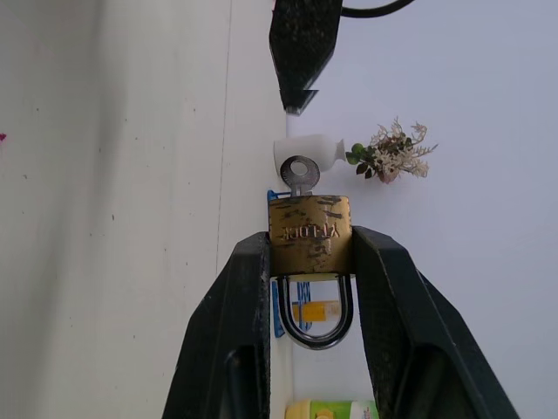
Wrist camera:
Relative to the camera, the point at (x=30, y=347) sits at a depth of 13.7 cm.
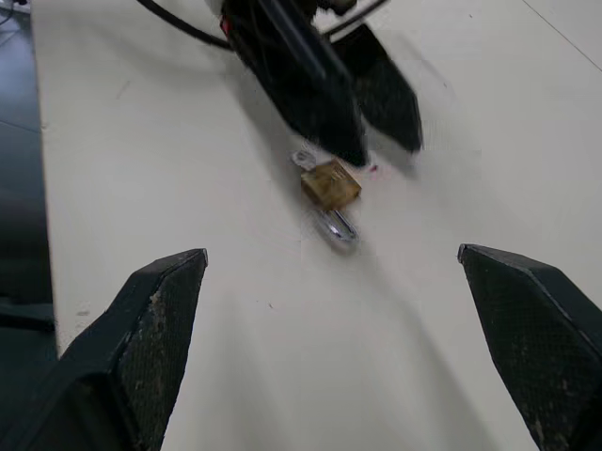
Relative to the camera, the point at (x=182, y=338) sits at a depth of 8.4 cm.
